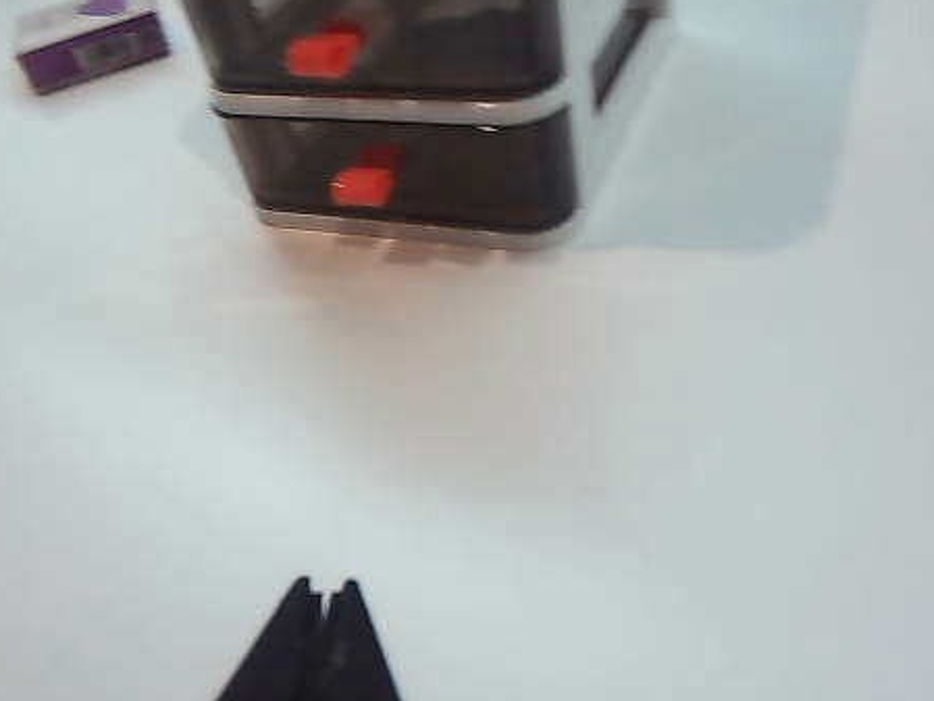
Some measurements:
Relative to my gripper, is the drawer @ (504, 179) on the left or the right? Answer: right
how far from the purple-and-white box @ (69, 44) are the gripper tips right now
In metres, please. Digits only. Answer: 0.45
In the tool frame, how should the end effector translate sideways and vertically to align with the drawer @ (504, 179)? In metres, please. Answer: right: 0.03 and down: 0.06
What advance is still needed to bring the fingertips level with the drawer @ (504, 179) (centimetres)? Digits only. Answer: 21
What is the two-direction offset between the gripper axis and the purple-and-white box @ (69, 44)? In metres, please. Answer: left: 0.18 and down: 0.08
